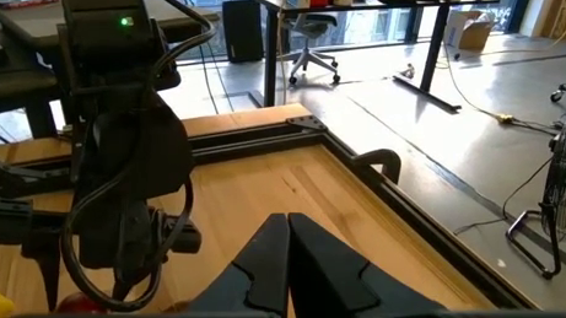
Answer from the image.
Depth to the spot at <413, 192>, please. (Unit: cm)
208.8
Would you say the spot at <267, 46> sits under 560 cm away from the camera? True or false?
true
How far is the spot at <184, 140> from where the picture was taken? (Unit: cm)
27.2
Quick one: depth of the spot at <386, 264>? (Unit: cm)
48.4
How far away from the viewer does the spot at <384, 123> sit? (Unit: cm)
277.7
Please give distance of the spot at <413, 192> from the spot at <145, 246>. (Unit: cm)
195.6
